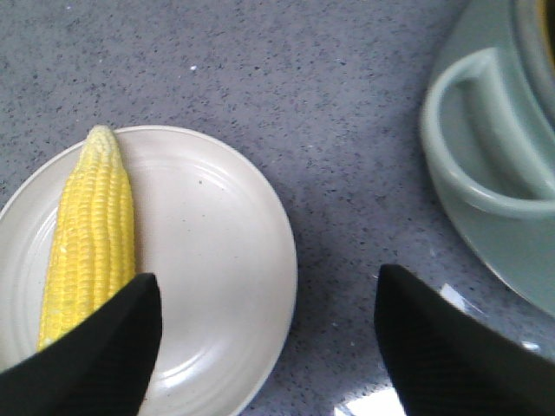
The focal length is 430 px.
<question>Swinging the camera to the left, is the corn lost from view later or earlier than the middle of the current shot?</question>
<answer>later</answer>
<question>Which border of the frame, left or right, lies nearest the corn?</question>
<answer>left</answer>
